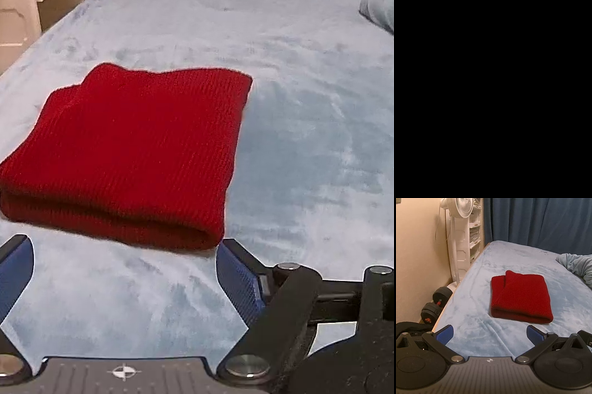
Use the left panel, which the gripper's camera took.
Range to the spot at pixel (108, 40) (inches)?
33.5 in
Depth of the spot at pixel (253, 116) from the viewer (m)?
0.650 m
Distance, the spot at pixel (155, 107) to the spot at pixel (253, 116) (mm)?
200 mm
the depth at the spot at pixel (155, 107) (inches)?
20.1 in
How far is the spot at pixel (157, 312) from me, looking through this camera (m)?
0.380 m
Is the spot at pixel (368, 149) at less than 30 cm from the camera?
no
